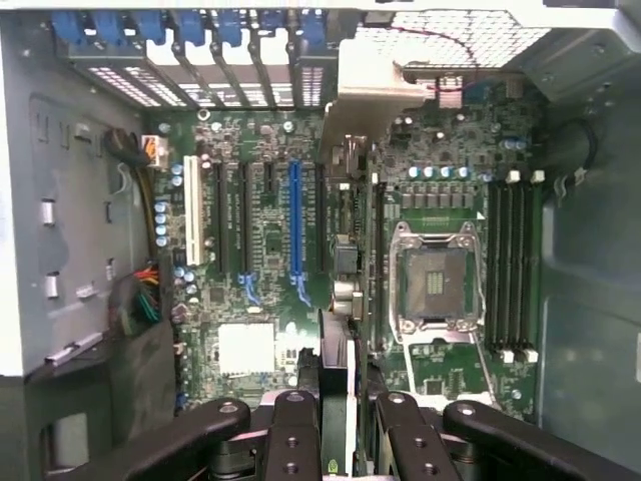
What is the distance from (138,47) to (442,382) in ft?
1.079

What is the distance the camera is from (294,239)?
318 mm

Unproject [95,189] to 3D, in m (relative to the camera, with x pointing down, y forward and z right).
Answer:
(-0.035, 0.249, -0.143)

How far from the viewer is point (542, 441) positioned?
8.6 centimetres

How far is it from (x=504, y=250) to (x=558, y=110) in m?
0.116

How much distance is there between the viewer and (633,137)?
0.769ft

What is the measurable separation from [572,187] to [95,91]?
1.115 feet

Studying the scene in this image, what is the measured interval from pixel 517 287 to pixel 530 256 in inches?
1.12

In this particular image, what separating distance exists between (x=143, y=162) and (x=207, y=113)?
0.241ft

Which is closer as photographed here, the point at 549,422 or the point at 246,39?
the point at 246,39

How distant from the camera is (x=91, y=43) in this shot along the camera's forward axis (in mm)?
206

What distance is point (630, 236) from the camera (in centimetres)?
23.8

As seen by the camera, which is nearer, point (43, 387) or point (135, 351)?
point (43, 387)

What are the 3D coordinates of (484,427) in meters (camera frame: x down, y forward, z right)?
(0.043, 0.092, 0.039)

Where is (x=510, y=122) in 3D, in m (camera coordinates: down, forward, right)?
(-0.101, 0.324, 0.158)

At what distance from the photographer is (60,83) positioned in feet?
0.699

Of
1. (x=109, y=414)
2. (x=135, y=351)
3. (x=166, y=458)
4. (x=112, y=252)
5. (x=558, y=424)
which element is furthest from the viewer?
(x=558, y=424)

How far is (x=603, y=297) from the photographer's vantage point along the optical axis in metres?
0.263

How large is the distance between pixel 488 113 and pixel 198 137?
0.236m

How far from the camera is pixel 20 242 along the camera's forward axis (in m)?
0.184

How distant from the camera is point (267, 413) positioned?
0.346ft

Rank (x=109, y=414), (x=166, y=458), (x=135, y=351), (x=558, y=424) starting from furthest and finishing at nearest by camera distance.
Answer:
(x=558, y=424) → (x=135, y=351) → (x=109, y=414) → (x=166, y=458)

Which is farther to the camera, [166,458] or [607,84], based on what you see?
[607,84]
